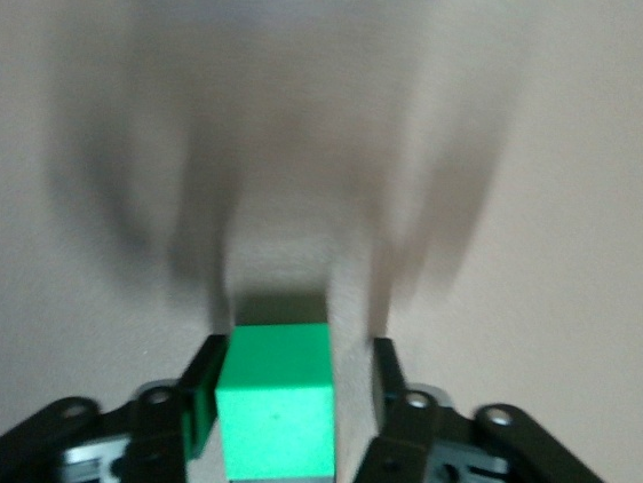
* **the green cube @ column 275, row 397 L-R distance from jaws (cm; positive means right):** -0.4
